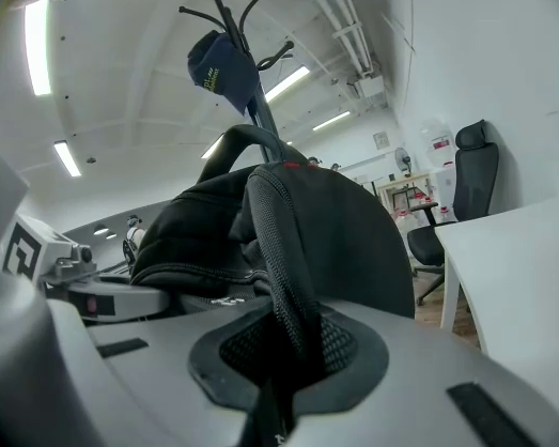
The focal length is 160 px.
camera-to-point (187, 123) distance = 3.28 meters
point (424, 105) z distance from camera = 1.23 meters
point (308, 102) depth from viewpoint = 3.63 meters
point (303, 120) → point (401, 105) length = 3.06 meters
